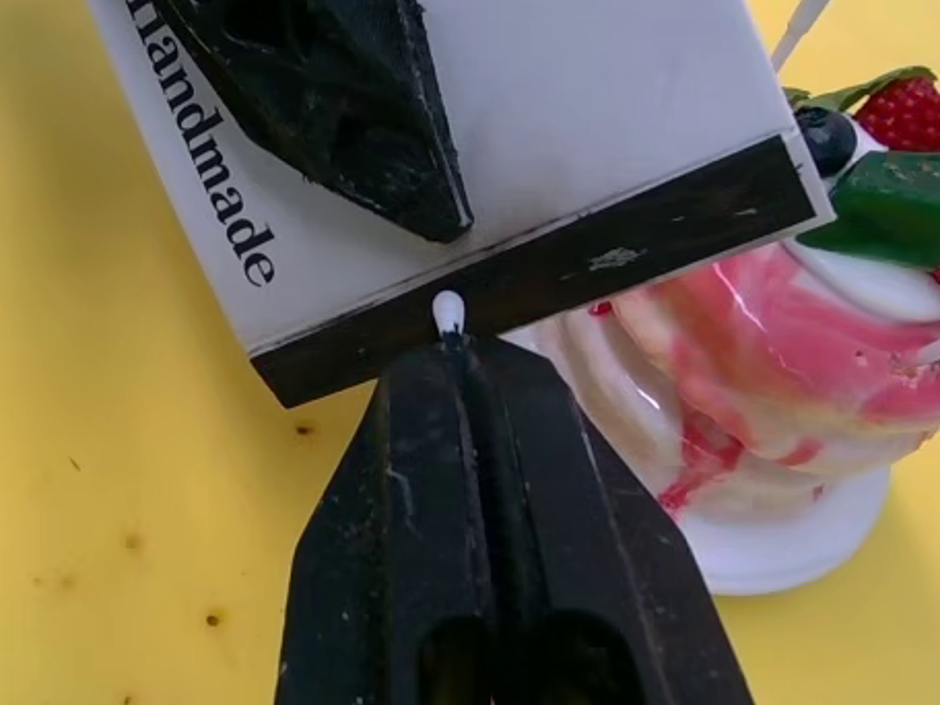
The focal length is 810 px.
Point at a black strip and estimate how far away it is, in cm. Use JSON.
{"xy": [745, 196], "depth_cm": 10.1}
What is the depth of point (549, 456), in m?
0.071
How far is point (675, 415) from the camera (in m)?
0.168
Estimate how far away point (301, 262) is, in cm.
11.7
